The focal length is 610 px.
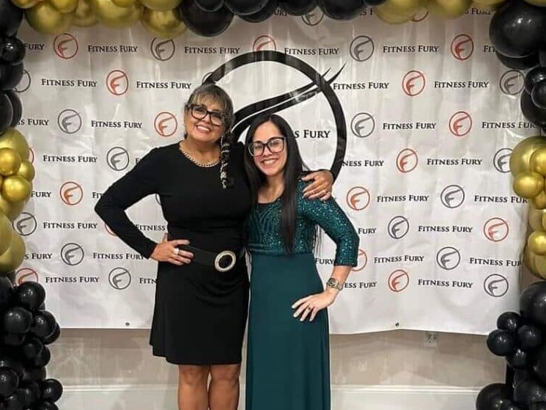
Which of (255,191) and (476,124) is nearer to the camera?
(255,191)

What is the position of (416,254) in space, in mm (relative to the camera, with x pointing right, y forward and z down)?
(674, 2908, 232)

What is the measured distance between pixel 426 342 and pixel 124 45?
203cm

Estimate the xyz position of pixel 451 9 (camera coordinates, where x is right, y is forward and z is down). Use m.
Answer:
(0.68, 2.40, -0.74)

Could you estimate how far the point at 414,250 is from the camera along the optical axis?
2904mm

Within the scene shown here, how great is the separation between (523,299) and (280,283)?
3.63 ft

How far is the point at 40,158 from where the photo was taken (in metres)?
2.78

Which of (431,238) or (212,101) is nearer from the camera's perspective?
(212,101)

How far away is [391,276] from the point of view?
9.58ft

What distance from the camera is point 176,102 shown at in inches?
108

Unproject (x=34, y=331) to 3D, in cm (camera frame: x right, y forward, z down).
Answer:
(-99, 249, 52)

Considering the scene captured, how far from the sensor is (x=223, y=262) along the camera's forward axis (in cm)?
224

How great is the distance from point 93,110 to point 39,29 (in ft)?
1.53

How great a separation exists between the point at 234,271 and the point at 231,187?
32 centimetres

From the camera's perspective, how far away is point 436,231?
2890 millimetres

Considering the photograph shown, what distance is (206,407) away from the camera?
2467 millimetres

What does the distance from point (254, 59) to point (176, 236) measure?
0.93 metres

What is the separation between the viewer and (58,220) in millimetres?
2825

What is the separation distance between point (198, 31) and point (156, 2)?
0.20 metres

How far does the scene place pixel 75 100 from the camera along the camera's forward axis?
9.00 feet

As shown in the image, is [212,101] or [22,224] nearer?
[212,101]
